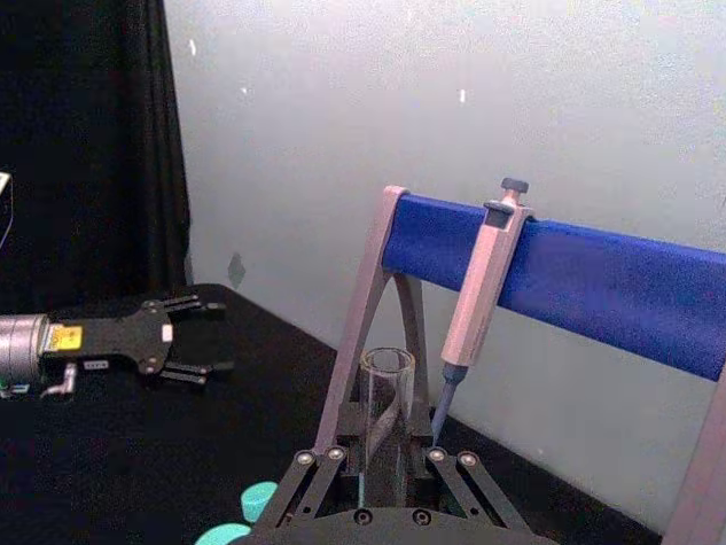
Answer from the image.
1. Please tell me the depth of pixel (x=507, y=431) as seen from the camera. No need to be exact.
49 cm.
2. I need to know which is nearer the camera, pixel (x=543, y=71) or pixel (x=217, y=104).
Pixel (x=543, y=71).
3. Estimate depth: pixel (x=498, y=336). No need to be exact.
48 cm.
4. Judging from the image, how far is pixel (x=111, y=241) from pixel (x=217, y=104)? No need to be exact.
36 cm.
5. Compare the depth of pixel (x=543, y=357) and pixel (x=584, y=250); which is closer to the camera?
Pixel (x=584, y=250).
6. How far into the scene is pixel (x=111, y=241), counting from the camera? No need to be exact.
92 cm.
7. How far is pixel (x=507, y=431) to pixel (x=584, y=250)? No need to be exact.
27 cm.
